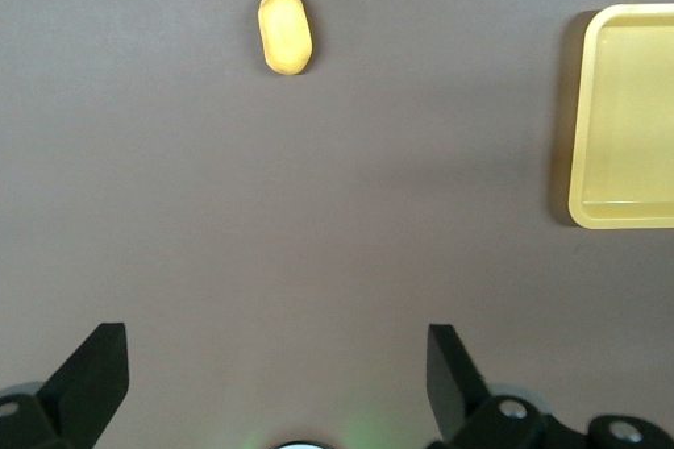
From the tips of the fingers, how far is it to the potato at pixel (283, 33)?
432 millimeters

